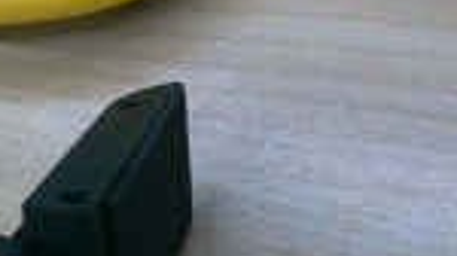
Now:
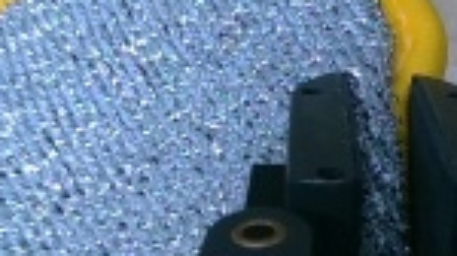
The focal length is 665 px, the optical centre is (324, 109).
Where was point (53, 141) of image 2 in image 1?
out of view
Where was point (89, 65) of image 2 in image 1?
out of view
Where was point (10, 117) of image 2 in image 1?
out of view
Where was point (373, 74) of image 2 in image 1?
out of view
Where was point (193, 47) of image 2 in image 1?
out of view
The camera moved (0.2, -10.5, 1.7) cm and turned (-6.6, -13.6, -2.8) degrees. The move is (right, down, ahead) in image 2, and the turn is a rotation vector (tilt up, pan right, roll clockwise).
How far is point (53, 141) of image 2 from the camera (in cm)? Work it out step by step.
In image 1: out of view, so can't triangulate
Estimated depth ≈ 10.5 cm
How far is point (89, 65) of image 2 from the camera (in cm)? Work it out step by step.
In image 1: out of view, so can't triangulate
Estimated depth ≈ 11.5 cm
